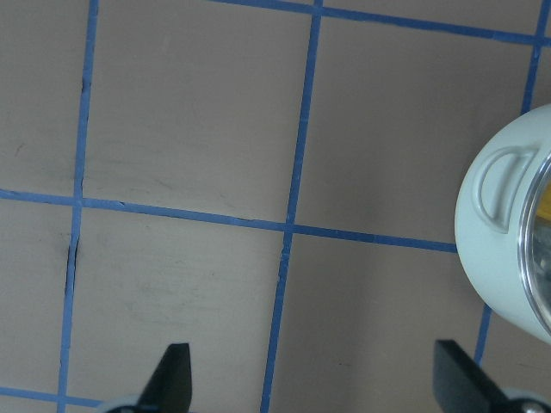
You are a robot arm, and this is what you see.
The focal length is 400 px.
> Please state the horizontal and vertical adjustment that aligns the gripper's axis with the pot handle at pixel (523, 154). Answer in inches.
The gripper should go 7.7 inches to the right and 3.3 inches up.
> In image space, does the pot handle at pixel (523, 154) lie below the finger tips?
No.
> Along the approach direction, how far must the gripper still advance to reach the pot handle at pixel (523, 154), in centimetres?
It's 18.6 centimetres.
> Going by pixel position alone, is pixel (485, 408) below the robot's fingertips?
Yes.
